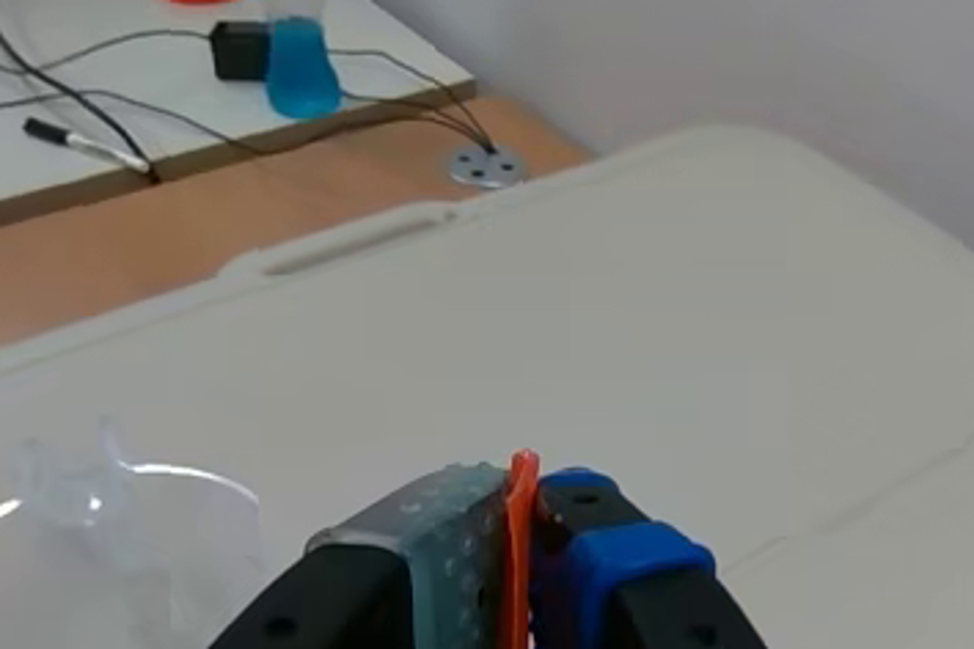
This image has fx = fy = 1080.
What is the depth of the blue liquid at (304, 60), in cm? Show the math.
True span: about 8.8 cm
Edge pixels: (304, 20), (304, 119)
Apparent span = 119 - 20 = 99 px
Depth = focal length * true span / apparent span = 1080 * 8.8 / 99 = 96.0 cm
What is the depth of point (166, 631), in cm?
37.1
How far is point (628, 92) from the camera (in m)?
0.946
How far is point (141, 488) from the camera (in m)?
0.305
